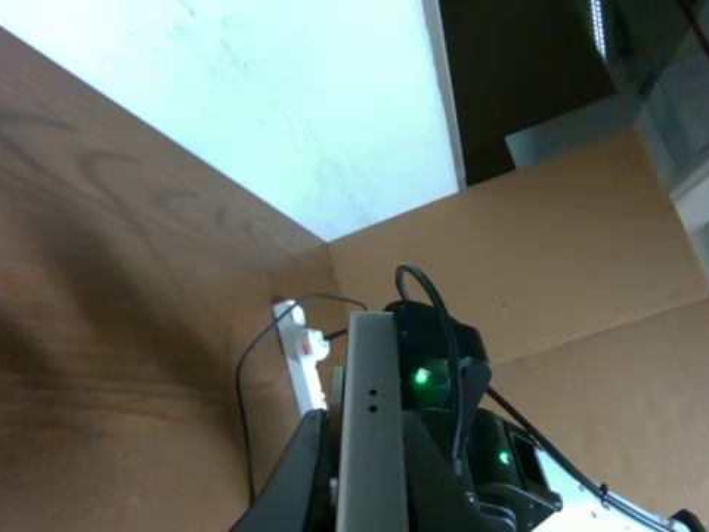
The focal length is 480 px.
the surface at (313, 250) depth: 112 cm
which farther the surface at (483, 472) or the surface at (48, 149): the surface at (48, 149)
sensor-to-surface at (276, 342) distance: 75 cm
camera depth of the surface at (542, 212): 104 cm
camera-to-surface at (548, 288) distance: 100 cm
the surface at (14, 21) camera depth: 43 cm
